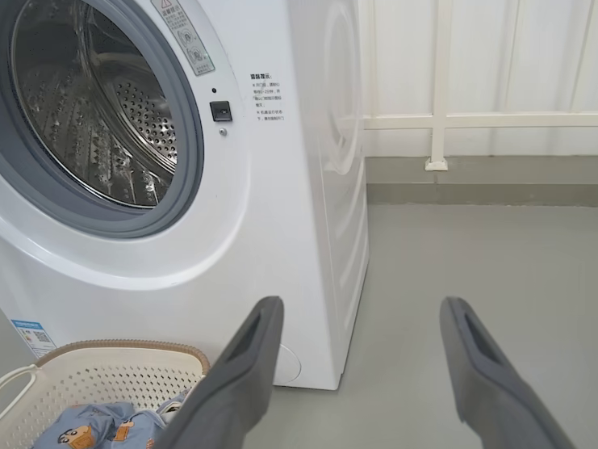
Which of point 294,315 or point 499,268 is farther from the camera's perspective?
point 499,268

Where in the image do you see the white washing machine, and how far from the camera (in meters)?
(285, 221), 0.472 meters

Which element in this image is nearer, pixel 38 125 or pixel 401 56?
pixel 38 125

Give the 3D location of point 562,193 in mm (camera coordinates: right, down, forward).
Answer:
(739, -89, 1047)

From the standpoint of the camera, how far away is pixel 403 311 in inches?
30.56

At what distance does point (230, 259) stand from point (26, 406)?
363 millimetres

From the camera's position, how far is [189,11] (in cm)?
40.1

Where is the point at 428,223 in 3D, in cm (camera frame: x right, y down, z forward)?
(35.7, -0.2, 108.5)

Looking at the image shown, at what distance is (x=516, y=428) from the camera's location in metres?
0.06

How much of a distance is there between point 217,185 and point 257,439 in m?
0.37

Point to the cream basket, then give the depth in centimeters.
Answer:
[74,367], 63.1 centimeters

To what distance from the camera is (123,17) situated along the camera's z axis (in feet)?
1.38

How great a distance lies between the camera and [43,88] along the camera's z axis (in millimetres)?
631

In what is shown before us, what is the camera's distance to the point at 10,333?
0.90 meters

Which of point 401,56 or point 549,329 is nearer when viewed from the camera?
point 549,329

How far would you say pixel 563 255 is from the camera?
0.86 meters

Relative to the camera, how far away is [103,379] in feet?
2.12

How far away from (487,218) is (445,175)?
198mm

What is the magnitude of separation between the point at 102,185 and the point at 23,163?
108 mm
